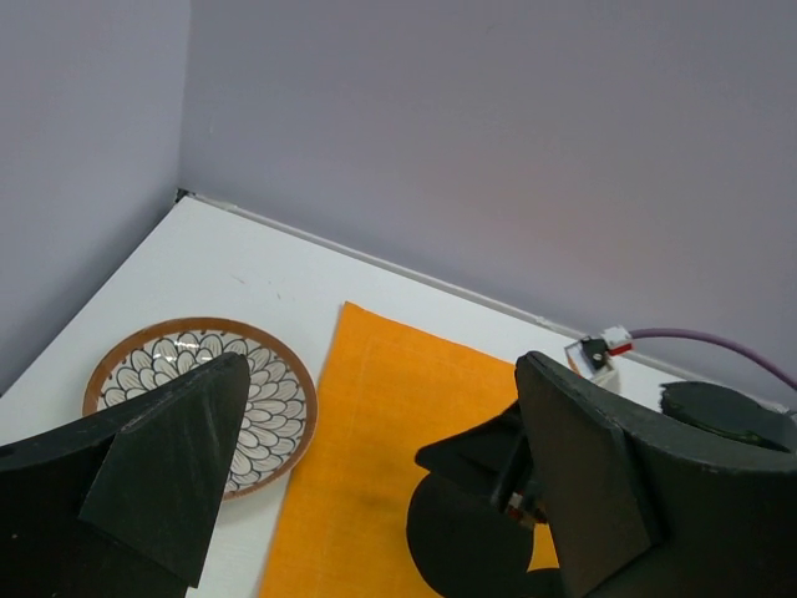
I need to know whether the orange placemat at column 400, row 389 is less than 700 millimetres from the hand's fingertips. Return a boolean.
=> True
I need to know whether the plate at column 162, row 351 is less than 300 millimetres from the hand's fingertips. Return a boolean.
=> False
